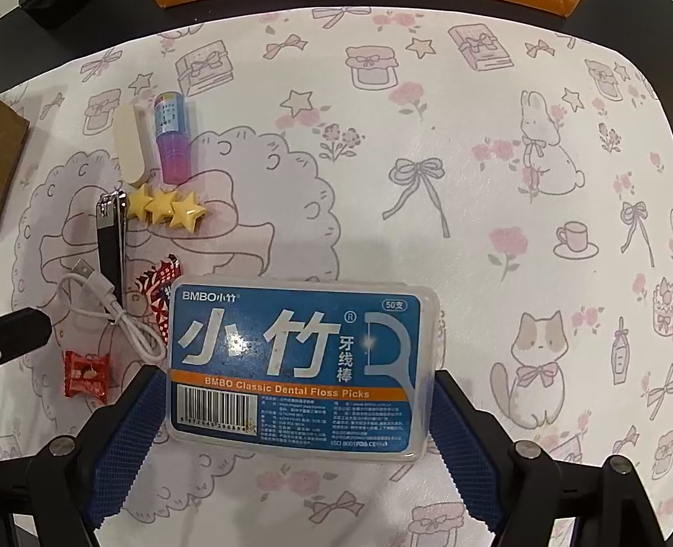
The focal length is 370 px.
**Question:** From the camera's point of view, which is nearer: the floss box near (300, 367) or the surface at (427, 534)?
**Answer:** floss box near (300, 367)

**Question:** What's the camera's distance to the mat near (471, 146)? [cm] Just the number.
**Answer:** 19.1

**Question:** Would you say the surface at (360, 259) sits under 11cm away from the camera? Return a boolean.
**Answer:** false

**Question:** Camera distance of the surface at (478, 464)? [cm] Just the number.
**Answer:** 7.6

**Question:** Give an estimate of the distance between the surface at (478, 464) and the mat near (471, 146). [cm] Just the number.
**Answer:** 16.9

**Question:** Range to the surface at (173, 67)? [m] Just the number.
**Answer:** 0.204

